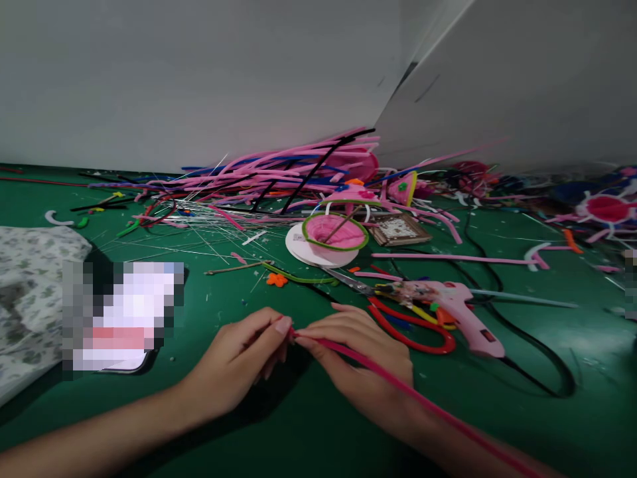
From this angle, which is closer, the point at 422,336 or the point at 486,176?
the point at 422,336

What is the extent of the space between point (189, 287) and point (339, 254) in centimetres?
23.1

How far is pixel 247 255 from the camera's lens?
0.309m

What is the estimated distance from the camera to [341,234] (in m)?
0.358

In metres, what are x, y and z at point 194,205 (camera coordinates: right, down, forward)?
(-0.235, -0.087, 0.351)

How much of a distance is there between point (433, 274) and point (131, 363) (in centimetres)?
43.0

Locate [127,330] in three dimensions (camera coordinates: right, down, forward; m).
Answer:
(-0.208, 0.136, 0.180)

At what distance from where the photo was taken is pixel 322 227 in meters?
0.364

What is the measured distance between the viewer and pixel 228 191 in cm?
39.4

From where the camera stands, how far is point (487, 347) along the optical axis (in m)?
0.286

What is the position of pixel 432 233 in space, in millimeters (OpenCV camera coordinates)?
(213, -14, 488)

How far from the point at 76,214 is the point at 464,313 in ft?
2.025

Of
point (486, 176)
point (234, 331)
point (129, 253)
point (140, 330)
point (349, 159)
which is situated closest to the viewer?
point (234, 331)

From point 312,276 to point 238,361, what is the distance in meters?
0.180

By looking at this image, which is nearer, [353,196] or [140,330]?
[140,330]

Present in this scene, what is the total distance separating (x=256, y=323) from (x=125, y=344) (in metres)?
0.159

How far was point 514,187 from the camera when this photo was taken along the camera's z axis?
28.59 inches

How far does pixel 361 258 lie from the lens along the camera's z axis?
0.369 metres

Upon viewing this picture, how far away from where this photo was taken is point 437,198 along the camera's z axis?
0.614m

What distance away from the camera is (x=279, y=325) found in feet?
0.600

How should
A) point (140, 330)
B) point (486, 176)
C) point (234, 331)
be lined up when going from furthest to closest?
point (486, 176), point (140, 330), point (234, 331)

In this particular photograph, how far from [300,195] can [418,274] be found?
290mm

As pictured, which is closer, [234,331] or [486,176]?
[234,331]
